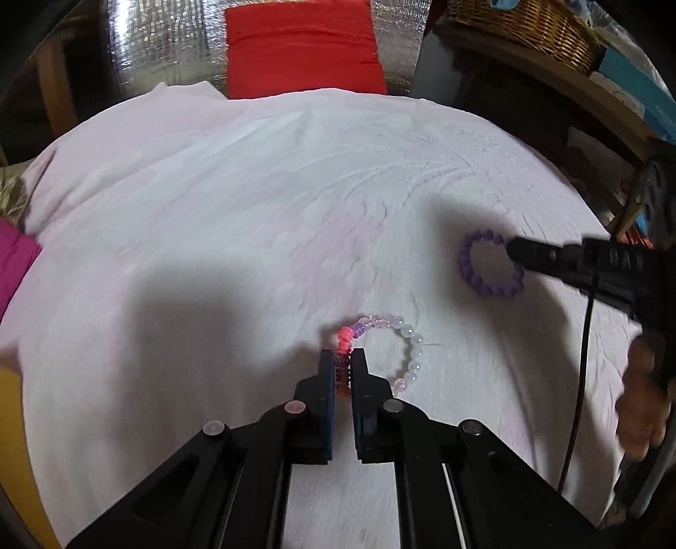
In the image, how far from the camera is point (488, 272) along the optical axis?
18.0 centimetres

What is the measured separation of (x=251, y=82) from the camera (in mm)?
416

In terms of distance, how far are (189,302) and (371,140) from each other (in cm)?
26.7

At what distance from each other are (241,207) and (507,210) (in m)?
0.271

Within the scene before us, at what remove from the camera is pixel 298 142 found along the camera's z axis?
0.867 ft

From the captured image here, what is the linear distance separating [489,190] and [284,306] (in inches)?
10.29

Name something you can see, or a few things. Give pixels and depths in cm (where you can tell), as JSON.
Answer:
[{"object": "pink bracelet", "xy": [380, 352]}, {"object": "white cloth", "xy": [254, 202], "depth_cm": 20.1}]

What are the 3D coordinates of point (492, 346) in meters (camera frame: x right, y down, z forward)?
(0.103, 0.037, 0.148)

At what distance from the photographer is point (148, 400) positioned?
0.380ft

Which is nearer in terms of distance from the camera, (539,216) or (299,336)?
(299,336)

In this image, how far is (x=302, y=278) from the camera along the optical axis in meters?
0.165

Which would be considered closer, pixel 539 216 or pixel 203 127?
pixel 539 216

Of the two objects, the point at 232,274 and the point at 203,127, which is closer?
the point at 232,274

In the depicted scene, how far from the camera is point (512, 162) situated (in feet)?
1.047

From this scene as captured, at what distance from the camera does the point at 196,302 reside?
15.1 centimetres

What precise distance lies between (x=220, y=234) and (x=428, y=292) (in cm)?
15.7

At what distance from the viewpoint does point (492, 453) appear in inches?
2.02

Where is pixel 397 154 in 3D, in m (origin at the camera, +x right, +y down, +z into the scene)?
(0.069, -0.156, 0.263)
